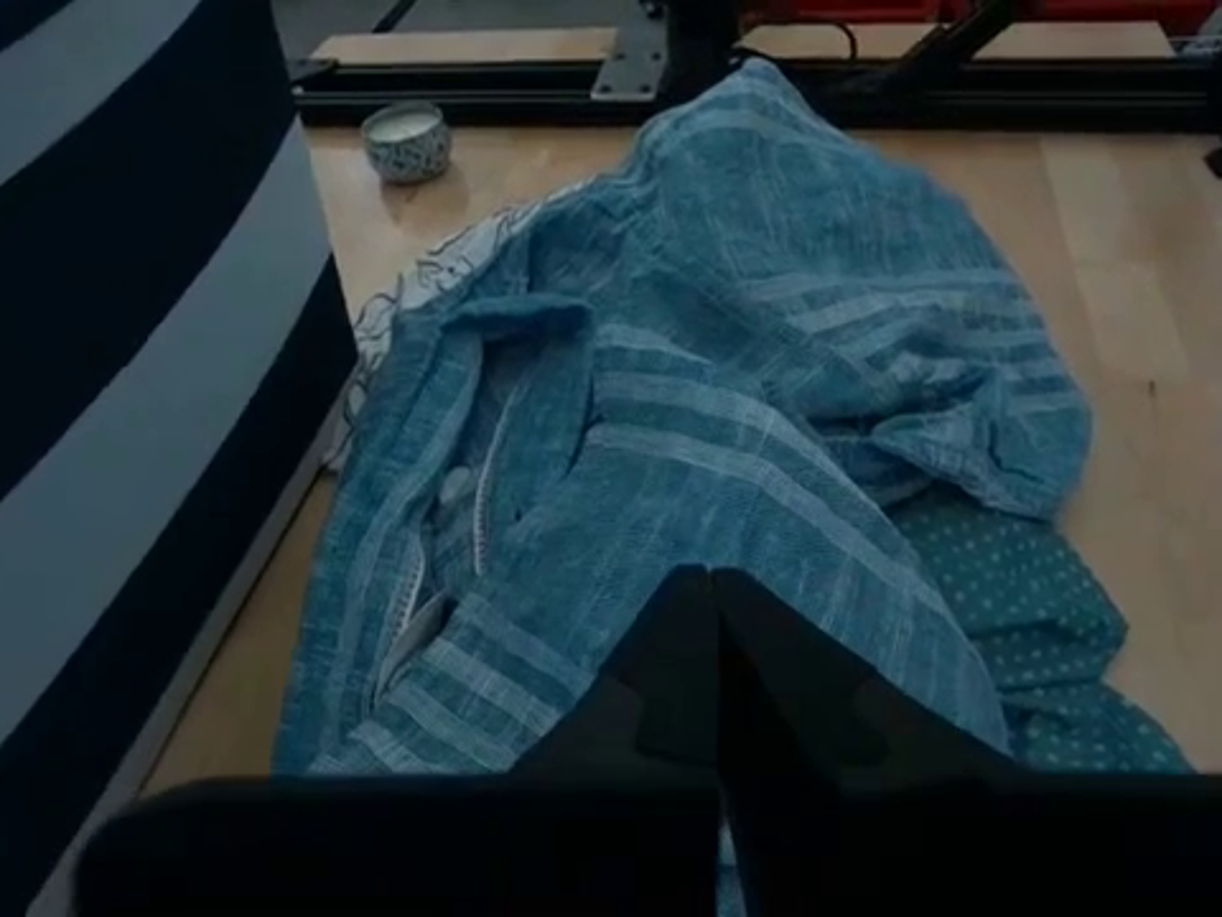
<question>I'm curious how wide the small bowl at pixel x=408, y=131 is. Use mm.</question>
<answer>58</answer>
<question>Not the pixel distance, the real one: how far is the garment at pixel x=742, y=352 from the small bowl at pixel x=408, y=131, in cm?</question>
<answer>40.2</answer>
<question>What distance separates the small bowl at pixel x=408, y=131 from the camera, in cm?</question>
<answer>57.9</answer>
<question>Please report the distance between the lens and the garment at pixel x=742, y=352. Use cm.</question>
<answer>28.9</answer>
